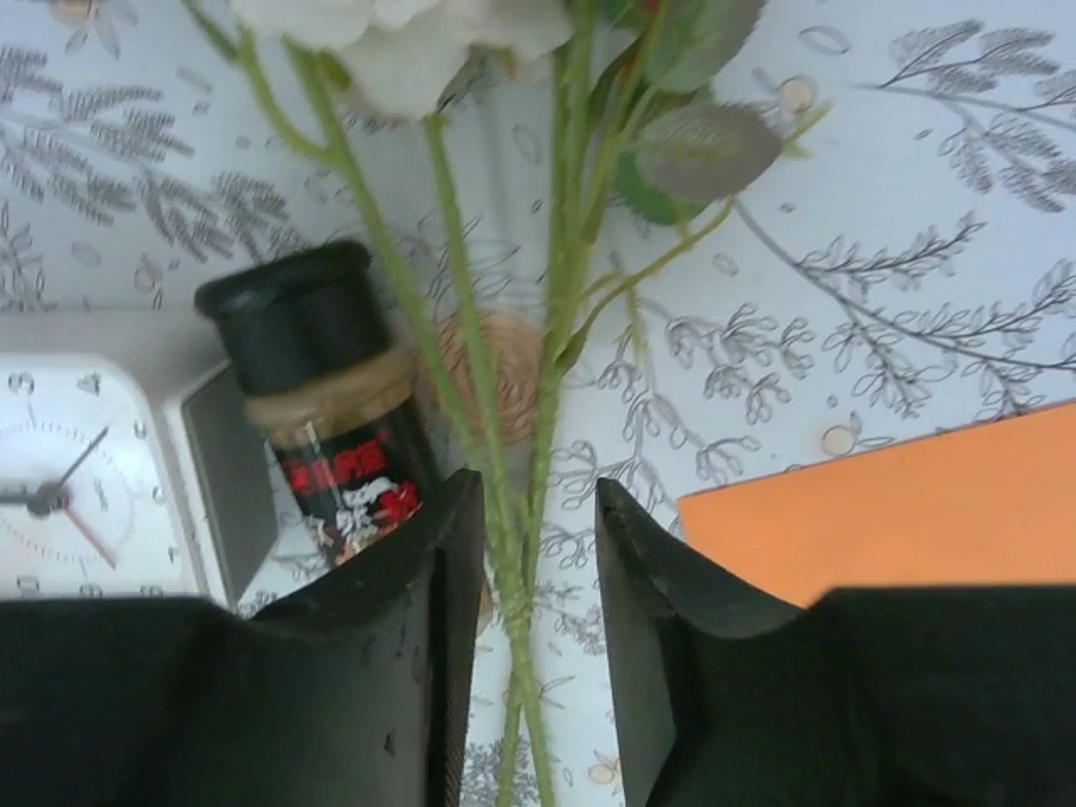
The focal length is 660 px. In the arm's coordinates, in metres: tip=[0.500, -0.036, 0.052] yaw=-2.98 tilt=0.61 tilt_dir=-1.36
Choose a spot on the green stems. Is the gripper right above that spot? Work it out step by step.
Green stems: at (505, 522)
Spot straight below the gripper: (542, 440)
Error right in the picture ~ -0.009 m
Error up in the picture ~ -0.021 m
Picture right, in the arm's axes = (cos(yaw), sin(yaw)) = (cos(-2.98), sin(-2.98)) = (-0.987, -0.161)
Picture up, in the arm's axes = (-sin(yaw), cos(yaw)) = (0.161, -0.987)
Move = error right * picture right + error up * picture up = -0.009 * (-0.987, -0.161) + (-0.021) * (0.161, -0.987) = (0.006, 0.022) m
New position = tip + move = (0.500, -0.036) + (0.006, 0.022) = (0.506, -0.014) m
Length of the move = sqrt(0.006**2 + 0.022**2) = 0.023 m
Lined up (within 0.02 m)? 0.023 >= 0.02, so no
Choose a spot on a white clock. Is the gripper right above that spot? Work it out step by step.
White clock: at (68, 488)
Spot straight below the gripper: (542, 440)
Error right in the picture ~ -0.119 m
Error up in the picture ~ -0.006 m
Picture right, in the arm's axes = (cos(yaw), sin(yaw)) = (cos(-2.98), sin(-2.98)) = (-0.987, -0.161)
Picture up, in the arm's axes = (-sin(yaw), cos(yaw)) = (0.161, -0.987)
Move = error right * picture right + error up * picture up = -0.119 * (-0.987, -0.161) + (-0.006) * (0.161, -0.987) = (0.116, 0.025) m
New position = tip + move = (0.500, -0.036) + (0.116, 0.025) = (0.616, -0.011) m
Length of the move = sqrt(0.116**2 + 0.025**2) = 0.119 m
Lined up (within 0.02 m)? 0.119 >= 0.02, so no
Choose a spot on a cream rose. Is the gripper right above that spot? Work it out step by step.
Cream rose: at (387, 34)
Spot straight below the gripper: (542, 440)
Error right in the picture ~ -0.028 m
Error up in the picture ~ 0.092 m
Picture right, in the arm's axes = (cos(yaw), sin(yaw)) = (cos(-2.98), sin(-2.98)) = (-0.987, -0.161)
Picture up, in the arm's axes = (-sin(yaw), cos(yaw)) = (0.161, -0.987)
Move = error right * picture right + error up * picture up = -0.028 * (-0.987, -0.161) + 0.092 * (0.161, -0.987) = (0.042, -0.086) m
New position = tip + move = (0.500, -0.036) + (0.042, -0.086) = (0.542, -0.122) m
Length of the move = sqrt(0.042**2 + (-0.086)**2) = 0.096 m
Lined up (within 0.02 m)? 0.096 >= 0.02, so no
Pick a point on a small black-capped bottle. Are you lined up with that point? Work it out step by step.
Small black-capped bottle: at (311, 395)
Spot straight below the gripper: (542, 440)
Error right in the picture ~ -0.049 m
Error up in the picture ~ 0.021 m
Picture right, in the arm's axes = (cos(yaw), sin(yaw)) = (cos(-2.98), sin(-2.98)) = (-0.987, -0.161)
Picture up, in the arm's axes = (-sin(yaw), cos(yaw)) = (0.161, -0.987)
Move = error right * picture right + error up * picture up = -0.049 * (-0.987, -0.161) + 0.021 * (0.161, -0.987) = (0.052, -0.013) m
New position = tip + move = (0.500, -0.036) + (0.052, -0.013) = (0.552, -0.049) m
Length of the move = sqrt(0.052**2 + (-0.013)**2) = 0.054 m
Lined up (within 0.02 m)? 0.054 >= 0.02, so no
